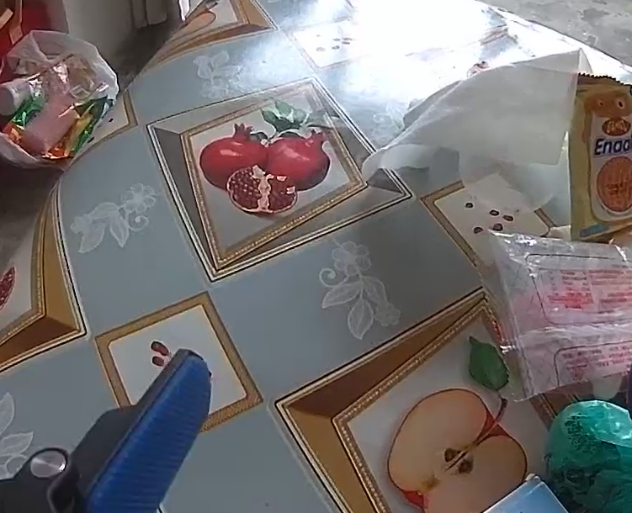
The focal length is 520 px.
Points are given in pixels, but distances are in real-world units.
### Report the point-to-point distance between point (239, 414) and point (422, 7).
Estimated: 410 mm.

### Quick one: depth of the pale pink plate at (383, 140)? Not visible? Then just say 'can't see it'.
can't see it

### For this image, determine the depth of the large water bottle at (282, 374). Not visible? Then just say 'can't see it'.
can't see it

